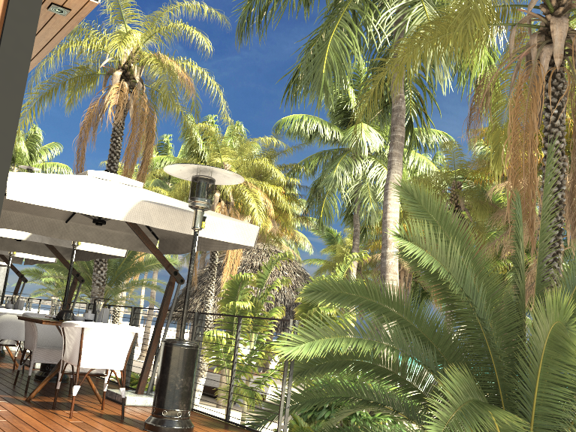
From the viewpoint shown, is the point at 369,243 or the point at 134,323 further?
the point at 369,243

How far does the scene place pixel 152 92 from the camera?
21872 mm

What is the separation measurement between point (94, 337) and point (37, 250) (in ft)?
19.3

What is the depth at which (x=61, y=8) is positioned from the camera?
4.77m

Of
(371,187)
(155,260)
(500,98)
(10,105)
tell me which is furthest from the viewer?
(371,187)

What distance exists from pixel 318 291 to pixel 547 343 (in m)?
2.59

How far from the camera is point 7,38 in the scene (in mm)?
4280

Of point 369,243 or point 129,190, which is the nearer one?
point 129,190

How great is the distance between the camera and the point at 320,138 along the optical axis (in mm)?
32554

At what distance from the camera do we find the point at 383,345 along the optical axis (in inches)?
232

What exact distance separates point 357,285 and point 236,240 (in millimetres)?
1480

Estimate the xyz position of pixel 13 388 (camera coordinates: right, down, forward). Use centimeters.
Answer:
(-285, 179, 693)

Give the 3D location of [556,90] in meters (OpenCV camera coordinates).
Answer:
(3.65, -1.70, 9.00)

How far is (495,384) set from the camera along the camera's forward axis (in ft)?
21.1

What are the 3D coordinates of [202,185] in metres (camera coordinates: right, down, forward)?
(-0.73, -0.26, 5.68)

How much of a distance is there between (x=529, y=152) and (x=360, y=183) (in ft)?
74.5

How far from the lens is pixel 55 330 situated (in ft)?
24.4

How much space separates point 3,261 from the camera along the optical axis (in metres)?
13.8

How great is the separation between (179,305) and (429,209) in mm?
19847

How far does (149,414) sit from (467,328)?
3.39 meters

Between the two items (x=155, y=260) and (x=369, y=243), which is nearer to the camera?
(x=155, y=260)

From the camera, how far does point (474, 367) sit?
263 inches

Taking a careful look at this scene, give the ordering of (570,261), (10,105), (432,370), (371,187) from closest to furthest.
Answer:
1. (10,105)
2. (432,370)
3. (570,261)
4. (371,187)
